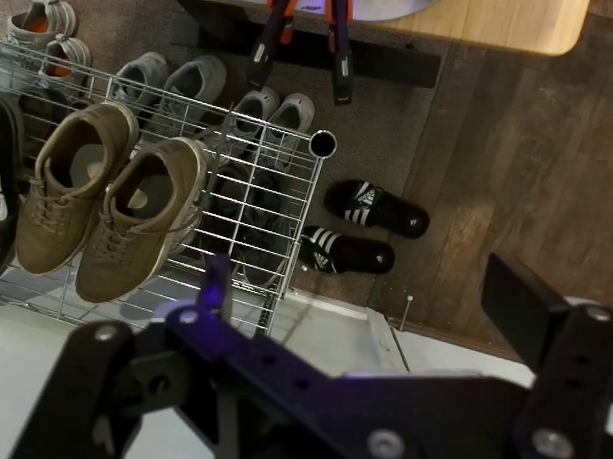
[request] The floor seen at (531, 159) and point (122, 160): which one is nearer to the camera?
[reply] Point (122, 160).
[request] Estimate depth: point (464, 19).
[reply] About 21.0 in.
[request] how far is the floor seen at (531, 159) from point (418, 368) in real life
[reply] About 25.4 in.
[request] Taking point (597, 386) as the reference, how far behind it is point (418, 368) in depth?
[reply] About 37.8 in.
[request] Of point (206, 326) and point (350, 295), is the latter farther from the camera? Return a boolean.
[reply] True
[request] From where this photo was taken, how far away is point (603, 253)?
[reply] About 52.1 in.
